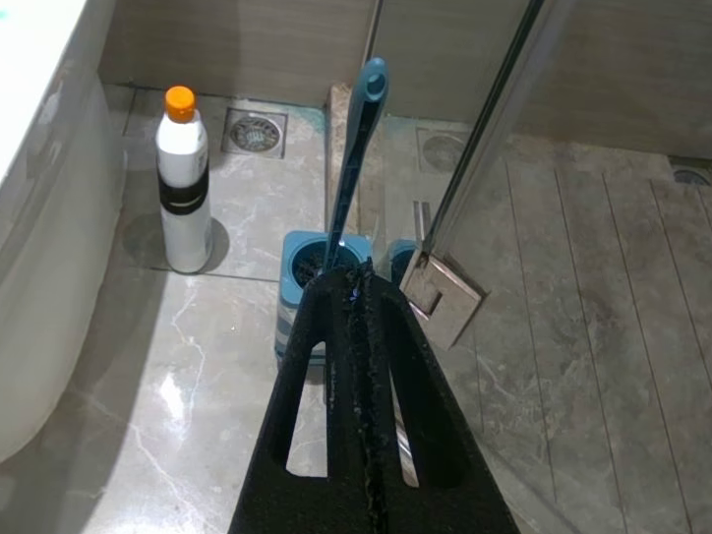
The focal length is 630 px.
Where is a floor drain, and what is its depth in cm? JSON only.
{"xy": [253, 127], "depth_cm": 91.5}
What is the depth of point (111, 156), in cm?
75.3
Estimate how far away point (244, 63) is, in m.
0.887
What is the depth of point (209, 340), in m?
0.754
